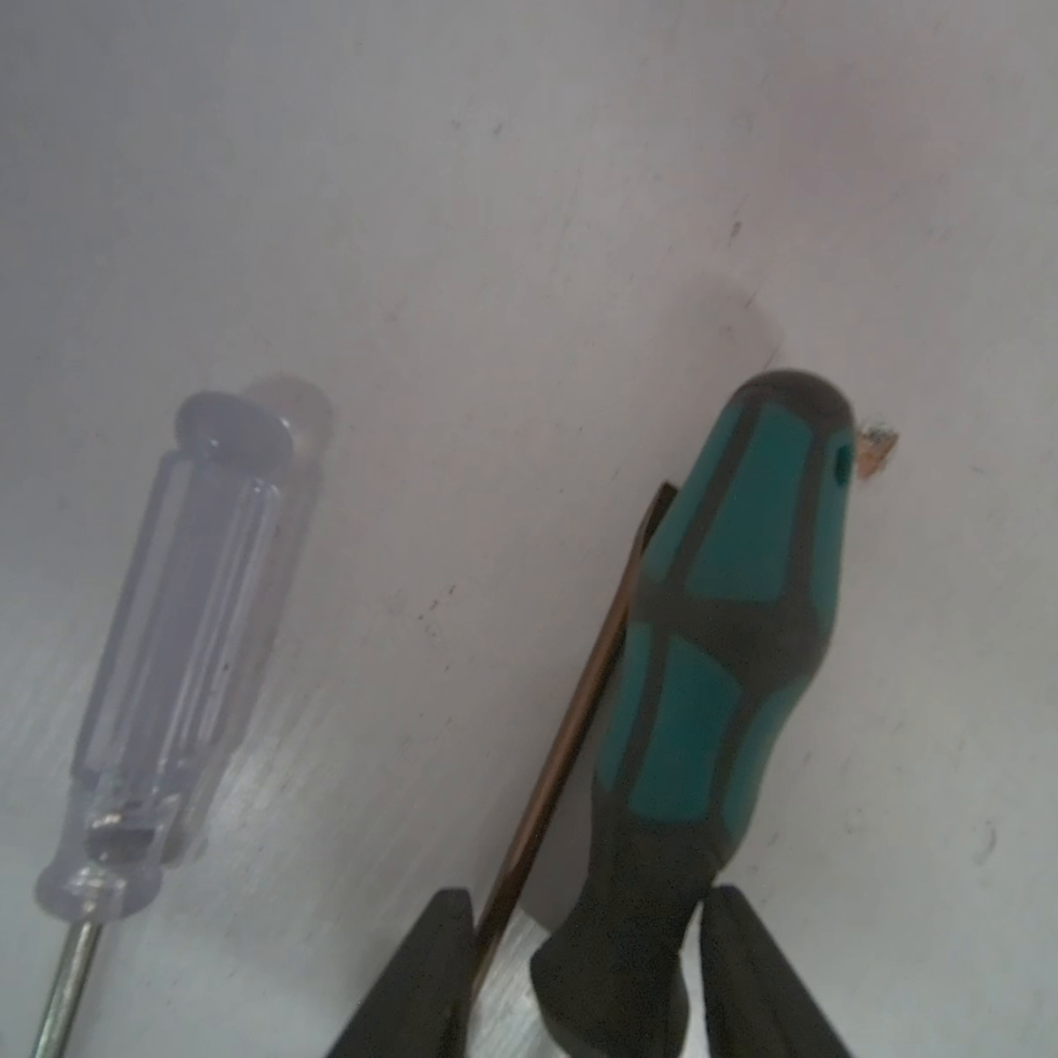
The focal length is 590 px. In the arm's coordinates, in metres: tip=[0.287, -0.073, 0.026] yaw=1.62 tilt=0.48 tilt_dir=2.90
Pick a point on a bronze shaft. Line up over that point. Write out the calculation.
Bronze shaft: pixel (577, 696)
Going straight down, the gripper lands at: (538, 856)
Gap right in the image ≈ 0.007 m
Gap up in the image ≈ 0.027 m
Image right, in the arm's axes = (cos(yaw), sin(yaw)) = (cos(1.62), sin(1.62)) = (-0.049, 0.999)
Image up, in the arm's axes = (-sin(yaw), cos(yaw)) = (-0.999, -0.049)
Move = gap right × image right + gap up × image up = 0.007 × (-0.049, 0.999) + 0.027 × (-0.999, -0.049) = (-0.027, 0.006) m
Target = tip + move = (0.287, -0.073) + (-0.027, 0.006) = (0.260, -0.067) m
Length of the move = √((-0.027)² + 0.006²) = 0.028 m
Lined up already (within 0.02 m)? 0.028 ≥ 0.02, so no
